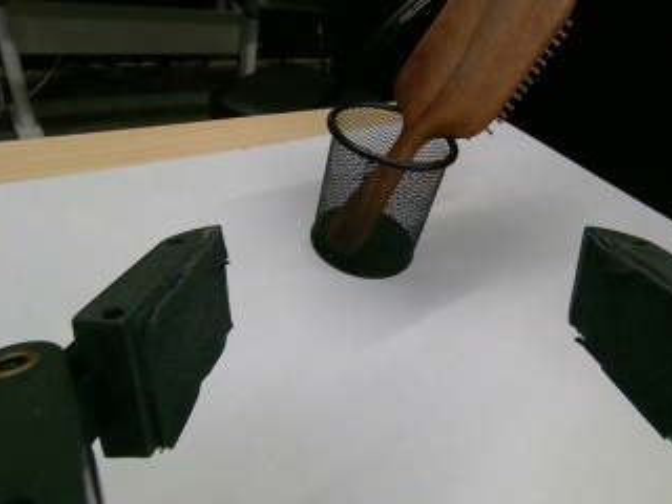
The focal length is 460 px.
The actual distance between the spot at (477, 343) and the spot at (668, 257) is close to 232 mm.
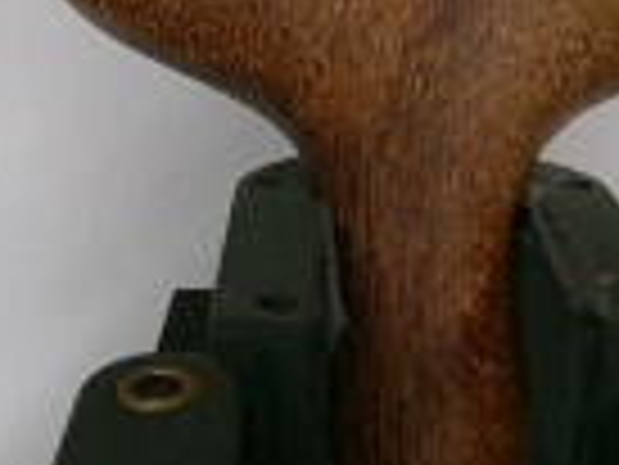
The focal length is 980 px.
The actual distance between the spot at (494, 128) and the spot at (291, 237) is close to 20 mm.
